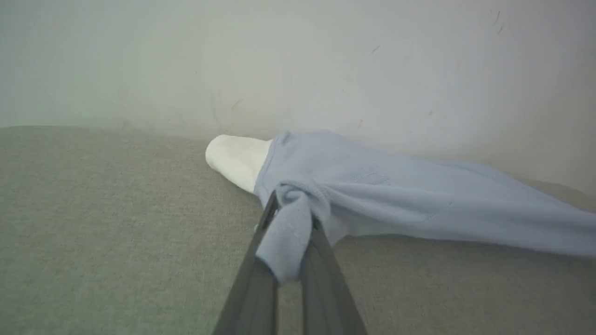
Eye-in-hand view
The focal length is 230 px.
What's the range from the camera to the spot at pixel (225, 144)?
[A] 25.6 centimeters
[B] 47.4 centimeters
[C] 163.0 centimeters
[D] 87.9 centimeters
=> [A] 25.6 centimeters
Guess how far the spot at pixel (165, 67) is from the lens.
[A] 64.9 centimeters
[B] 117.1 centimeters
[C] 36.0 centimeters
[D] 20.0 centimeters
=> [C] 36.0 centimeters
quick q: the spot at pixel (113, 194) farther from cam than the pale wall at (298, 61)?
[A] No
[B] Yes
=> [A] No
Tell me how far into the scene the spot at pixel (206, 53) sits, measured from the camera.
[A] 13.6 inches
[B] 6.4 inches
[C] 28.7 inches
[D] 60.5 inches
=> [A] 13.6 inches
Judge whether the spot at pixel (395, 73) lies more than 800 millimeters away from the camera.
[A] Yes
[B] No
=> [B] No
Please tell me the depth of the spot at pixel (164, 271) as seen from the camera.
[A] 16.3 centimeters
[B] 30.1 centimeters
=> [A] 16.3 centimeters
